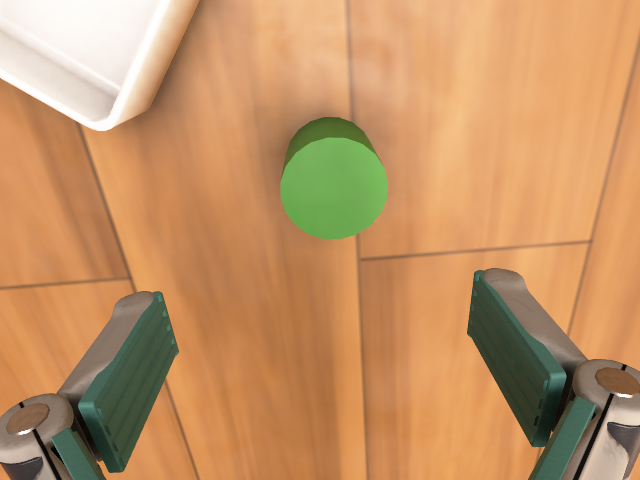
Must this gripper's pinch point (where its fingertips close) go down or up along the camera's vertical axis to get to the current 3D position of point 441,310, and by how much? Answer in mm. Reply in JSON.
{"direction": "down", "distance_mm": 23}

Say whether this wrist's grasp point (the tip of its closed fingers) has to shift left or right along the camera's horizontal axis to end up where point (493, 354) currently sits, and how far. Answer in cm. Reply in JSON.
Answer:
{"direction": "right", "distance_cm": 4.9}

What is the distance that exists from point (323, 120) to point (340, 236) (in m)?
0.059

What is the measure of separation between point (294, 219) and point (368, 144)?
4.8 centimetres

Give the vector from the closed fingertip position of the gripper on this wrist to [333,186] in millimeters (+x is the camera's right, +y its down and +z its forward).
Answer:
(6, -46, 49)

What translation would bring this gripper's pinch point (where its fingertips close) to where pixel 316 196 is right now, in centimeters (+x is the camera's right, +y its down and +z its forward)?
(-0.2, -4.2, 5.1)

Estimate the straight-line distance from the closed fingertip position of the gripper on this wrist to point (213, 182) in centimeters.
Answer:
12.3

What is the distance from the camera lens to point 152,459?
1.089ft

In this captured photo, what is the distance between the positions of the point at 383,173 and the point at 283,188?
1.74 inches

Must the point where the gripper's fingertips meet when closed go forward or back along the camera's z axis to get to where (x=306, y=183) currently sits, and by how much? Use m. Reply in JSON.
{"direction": "forward", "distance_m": 0.048}

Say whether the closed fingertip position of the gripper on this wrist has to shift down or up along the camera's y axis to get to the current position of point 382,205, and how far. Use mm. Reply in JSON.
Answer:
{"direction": "up", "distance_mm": 38}

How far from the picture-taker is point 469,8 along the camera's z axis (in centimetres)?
19.3

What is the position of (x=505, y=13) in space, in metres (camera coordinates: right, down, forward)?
(0.087, -0.106, 0.194)

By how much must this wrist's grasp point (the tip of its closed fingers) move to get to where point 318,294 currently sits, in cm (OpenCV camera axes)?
(-0.1, 1.2, 12.9)

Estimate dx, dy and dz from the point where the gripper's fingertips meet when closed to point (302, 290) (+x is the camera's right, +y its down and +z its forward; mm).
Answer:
(-11, 9, 127)

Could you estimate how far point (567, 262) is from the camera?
25.7cm

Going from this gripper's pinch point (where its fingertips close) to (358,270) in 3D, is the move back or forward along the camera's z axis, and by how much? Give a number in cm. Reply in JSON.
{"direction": "forward", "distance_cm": 12.2}

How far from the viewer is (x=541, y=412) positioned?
0.310 feet

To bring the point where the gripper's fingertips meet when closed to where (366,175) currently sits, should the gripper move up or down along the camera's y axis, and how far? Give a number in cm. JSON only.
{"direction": "up", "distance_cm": 5.1}

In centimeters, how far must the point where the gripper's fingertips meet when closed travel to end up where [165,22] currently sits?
12.3
